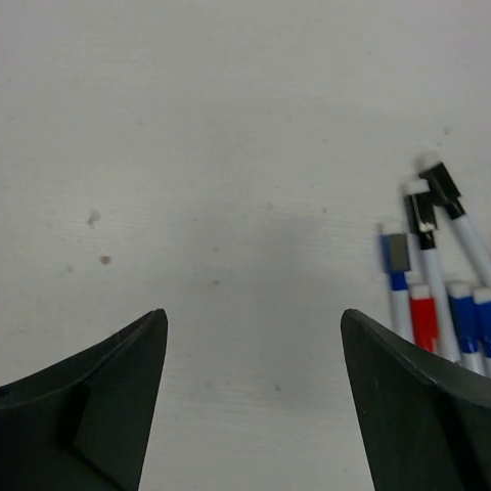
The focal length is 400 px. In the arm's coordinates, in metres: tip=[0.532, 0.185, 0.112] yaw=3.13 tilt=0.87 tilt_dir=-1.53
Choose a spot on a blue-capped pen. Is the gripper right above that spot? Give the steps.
Blue-capped pen: at (393, 232)
Where the gripper would land: (265, 280)
Offset right in the image ≈ 0.076 m
Offset up in the image ≈ 0.029 m
Image right, in the arm's axes = (cos(yaw), sin(yaw)) = (cos(3.13), sin(3.13)) = (-1.000, 0.012)
Image up, in the arm's axes = (-sin(yaw), cos(yaw)) = (-0.012, -1.000)
Move = offset right × image right + offset up × image up = 0.076 × (-1.000, 0.012) + 0.029 × (-0.012, -1.000) = (-0.076, -0.028) m
New position = tip + move = (0.532, 0.185) + (-0.076, -0.028) = (0.456, 0.157) m
Distance to move = √((-0.076)² + (-0.028)²) = 0.081 m
Lined up (within 0.02 m)? 0.081 ≥ 0.02, so no
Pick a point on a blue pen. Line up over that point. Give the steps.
Blue pen: at (488, 312)
Where the gripper would land: (265, 280)
Offset right in the image ≈ 0.126 m
Offset up in the image ≈ -0.017 m
Image right, in the arm's axes = (cos(yaw), sin(yaw)) = (cos(3.13), sin(3.13)) = (-1.000, 0.012)
Image up, in the arm's axes = (-sin(yaw), cos(yaw)) = (-0.012, -1.000)
Move = offset right × image right + offset up × image up = 0.126 × (-1.000, 0.012) + (-0.017) × (-0.012, -1.000) = (-0.126, 0.019) m
New position = tip + move = (0.532, 0.185) + (-0.126, 0.019) = (0.406, 0.204) m
Distance to move = √((-0.126)² + 0.019²) = 0.127 m
Lined up to begin with (within 0.02 m)? 0.127 ≥ 0.02, so no
